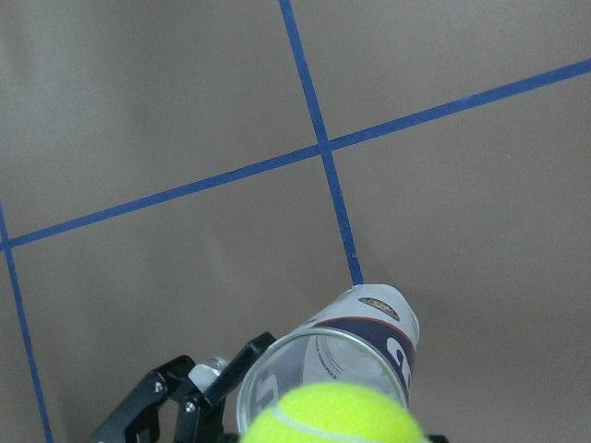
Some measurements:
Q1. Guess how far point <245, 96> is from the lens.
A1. The distance from the camera to point <245, 96> is 41.3 cm.

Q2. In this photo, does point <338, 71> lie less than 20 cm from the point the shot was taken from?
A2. Nope.

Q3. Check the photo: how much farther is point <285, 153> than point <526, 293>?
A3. The distance from the camera to point <285, 153> exceeds that to point <526, 293> by 5.5 cm.

